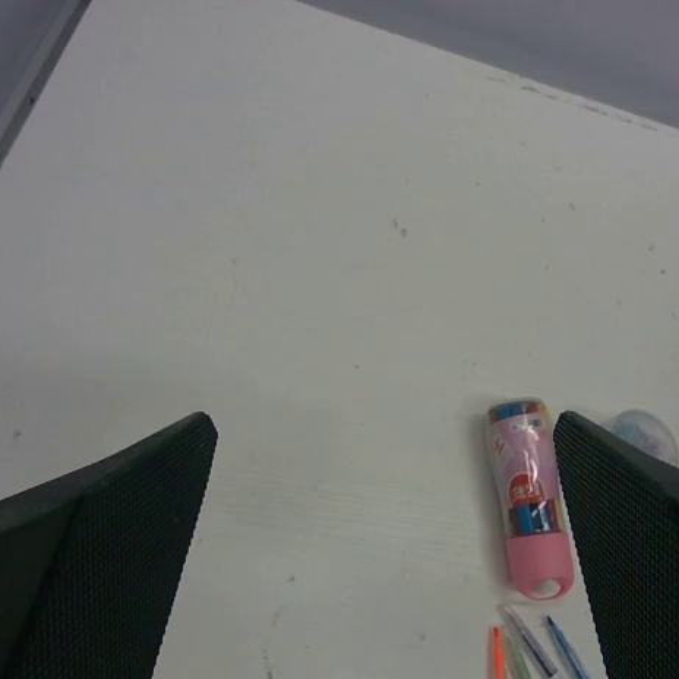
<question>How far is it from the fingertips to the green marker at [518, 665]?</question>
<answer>30.1 cm.</answer>
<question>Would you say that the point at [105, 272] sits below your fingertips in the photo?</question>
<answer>No.</answer>
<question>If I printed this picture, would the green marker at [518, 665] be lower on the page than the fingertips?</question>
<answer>Yes.</answer>
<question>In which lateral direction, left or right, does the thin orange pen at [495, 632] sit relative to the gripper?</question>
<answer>Right.</answer>
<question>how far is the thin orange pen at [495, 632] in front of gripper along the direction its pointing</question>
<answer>3.3 cm.</answer>
